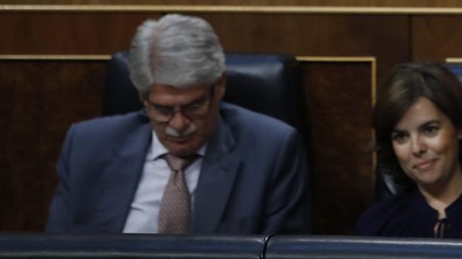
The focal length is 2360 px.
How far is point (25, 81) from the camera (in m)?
5.23
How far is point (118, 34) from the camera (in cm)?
520.8
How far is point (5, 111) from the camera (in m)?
5.22
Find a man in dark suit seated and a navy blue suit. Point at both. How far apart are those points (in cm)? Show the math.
Man in dark suit seated: pixel (181, 152), depth ≈ 490.7 cm
Navy blue suit: pixel (224, 188), depth ≈ 486.5 cm
Offset in the image plane ≈ 11.6 cm
Depth offset = 490.7 - 486.5 = 4.2 cm
Straight-line distance = √(offset in the image plane² + depth offset²) = √(11.6² + 4.2²) = 12.3 cm
